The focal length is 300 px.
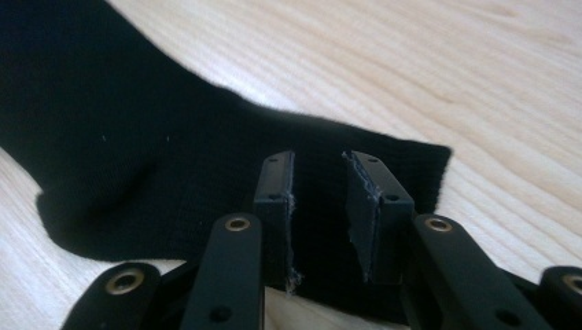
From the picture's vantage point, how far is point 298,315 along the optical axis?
9.7cm

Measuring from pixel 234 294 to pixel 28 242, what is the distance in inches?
4.10

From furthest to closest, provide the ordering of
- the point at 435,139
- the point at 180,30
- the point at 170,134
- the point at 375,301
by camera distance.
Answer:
the point at 180,30 → the point at 435,139 → the point at 170,134 → the point at 375,301

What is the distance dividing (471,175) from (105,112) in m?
0.160

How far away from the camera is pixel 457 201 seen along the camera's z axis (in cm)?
12.8

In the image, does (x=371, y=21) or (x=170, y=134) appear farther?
(x=371, y=21)

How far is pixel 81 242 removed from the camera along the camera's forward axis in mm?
91

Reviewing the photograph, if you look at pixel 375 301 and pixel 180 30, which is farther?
pixel 180 30

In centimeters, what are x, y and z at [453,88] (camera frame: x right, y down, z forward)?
(8.7, -4.0, 15.8)

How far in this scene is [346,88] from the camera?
15.3 cm

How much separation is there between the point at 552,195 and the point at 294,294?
12.6cm

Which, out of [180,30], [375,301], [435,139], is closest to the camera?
[375,301]

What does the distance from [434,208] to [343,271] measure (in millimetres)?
42

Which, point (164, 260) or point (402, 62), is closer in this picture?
point (164, 260)

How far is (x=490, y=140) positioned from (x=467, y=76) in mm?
41

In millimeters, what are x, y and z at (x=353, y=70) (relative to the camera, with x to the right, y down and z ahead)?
(33, -50, 158)

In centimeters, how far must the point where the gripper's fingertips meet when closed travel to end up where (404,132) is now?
5.9

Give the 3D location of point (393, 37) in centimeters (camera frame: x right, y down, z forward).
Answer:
(6.0, -7.3, 17.2)

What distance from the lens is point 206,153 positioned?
111mm

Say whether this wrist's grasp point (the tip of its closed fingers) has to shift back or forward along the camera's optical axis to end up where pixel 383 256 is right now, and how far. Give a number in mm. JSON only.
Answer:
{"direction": "back", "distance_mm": 37}

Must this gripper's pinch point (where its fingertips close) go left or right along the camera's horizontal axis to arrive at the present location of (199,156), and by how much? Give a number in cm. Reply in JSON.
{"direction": "left", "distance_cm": 4.2}

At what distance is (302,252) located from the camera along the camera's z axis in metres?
0.094

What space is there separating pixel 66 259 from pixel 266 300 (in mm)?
70

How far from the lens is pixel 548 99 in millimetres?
159

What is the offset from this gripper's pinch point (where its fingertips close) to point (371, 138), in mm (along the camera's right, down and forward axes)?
(25, -18, 12)

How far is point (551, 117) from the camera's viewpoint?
0.154 metres

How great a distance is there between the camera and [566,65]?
0.172 metres
